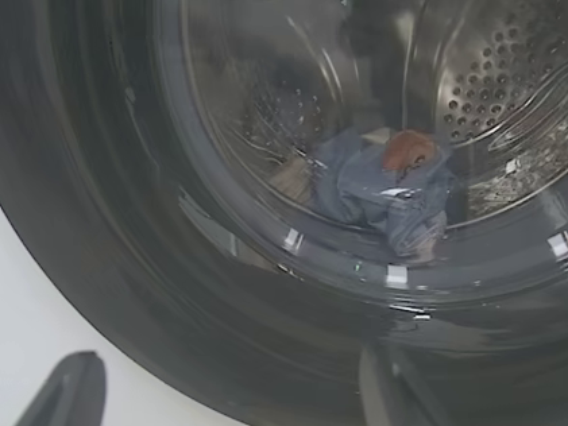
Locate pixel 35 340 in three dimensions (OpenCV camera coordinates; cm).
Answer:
(-16.1, 8.4, 41.7)

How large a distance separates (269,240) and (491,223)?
152 mm

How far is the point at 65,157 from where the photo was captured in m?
0.338

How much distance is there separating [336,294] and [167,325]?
4.11 inches

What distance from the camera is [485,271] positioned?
412mm

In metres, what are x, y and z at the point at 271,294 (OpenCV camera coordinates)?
(-0.006, 0.049, 0.387)

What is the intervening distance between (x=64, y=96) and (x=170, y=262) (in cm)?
10.5

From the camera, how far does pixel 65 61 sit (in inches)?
12.87

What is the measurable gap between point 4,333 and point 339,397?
0.725 feet

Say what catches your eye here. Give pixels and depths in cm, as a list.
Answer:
- clothes [387, 181]: 45.6 cm

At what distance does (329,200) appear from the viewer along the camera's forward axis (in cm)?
44.8

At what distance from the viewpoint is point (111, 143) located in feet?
1.134

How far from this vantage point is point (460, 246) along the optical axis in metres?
0.434

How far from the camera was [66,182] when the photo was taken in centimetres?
34.2

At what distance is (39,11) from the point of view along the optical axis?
1.032ft
